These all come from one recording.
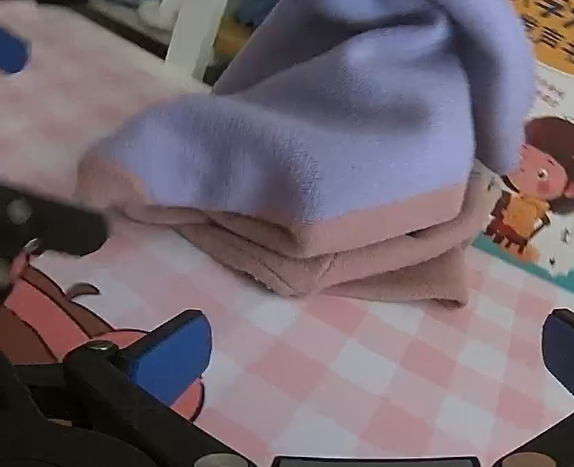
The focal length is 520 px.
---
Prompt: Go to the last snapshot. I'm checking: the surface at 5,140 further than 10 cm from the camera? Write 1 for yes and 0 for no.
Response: 1

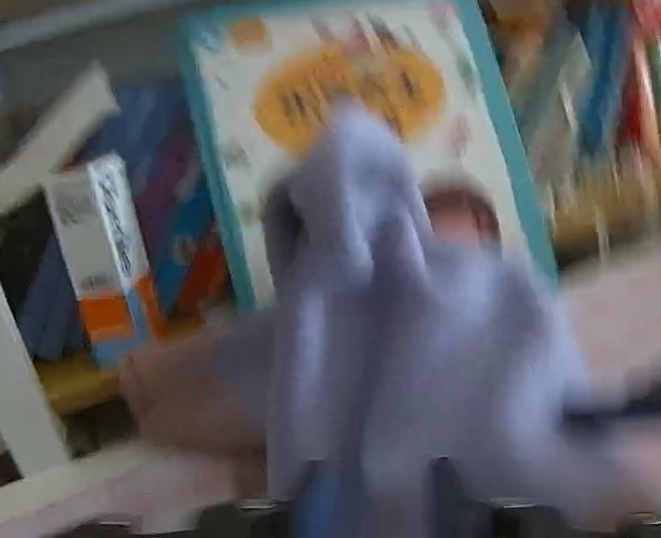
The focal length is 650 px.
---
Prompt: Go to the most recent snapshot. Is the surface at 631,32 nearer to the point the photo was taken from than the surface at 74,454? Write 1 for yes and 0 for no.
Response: 0

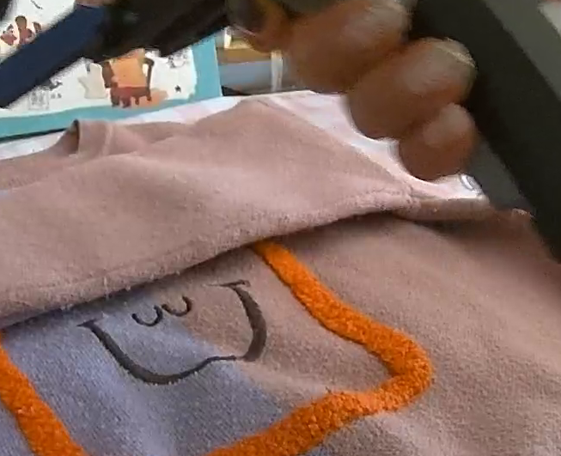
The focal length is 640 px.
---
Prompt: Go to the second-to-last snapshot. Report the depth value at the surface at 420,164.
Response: Estimated at 47.9 cm.

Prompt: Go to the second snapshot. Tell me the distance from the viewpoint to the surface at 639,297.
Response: 44.4 cm or so.

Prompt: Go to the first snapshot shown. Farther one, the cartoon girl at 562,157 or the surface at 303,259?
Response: I think the cartoon girl at 562,157.

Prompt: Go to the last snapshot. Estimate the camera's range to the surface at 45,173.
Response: Its depth is about 35.0 cm.

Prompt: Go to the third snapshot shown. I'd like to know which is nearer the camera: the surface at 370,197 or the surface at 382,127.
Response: That's the surface at 382,127.

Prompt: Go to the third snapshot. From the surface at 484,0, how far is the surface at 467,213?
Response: It's about 19.9 cm.

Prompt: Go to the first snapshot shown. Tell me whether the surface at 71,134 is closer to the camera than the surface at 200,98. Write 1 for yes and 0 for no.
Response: 0

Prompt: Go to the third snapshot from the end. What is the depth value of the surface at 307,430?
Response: I'd estimate 18.9 cm.

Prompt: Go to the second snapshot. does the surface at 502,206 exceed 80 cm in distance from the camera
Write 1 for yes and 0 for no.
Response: 0

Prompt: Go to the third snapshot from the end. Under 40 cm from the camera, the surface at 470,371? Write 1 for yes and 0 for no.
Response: 1

